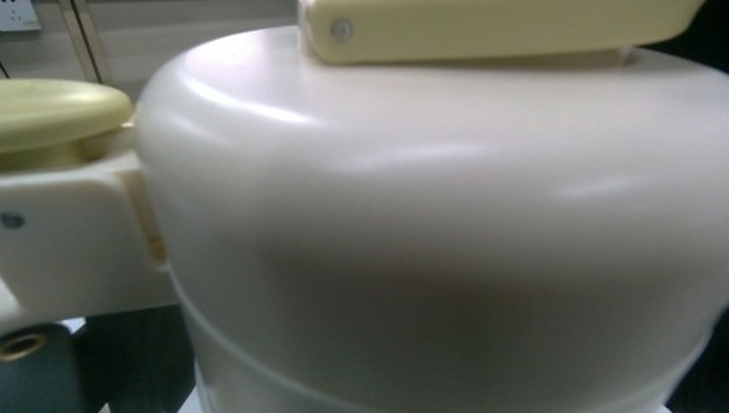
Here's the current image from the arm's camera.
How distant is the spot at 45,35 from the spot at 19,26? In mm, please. It comes to 54 mm.
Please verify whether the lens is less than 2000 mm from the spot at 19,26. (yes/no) yes
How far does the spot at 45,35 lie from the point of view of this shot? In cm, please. I'd say 101.1 cm.
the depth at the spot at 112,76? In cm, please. It's 116.1 cm away.
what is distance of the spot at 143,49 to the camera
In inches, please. I'd say 46.7 in.
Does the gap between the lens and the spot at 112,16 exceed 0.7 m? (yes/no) yes
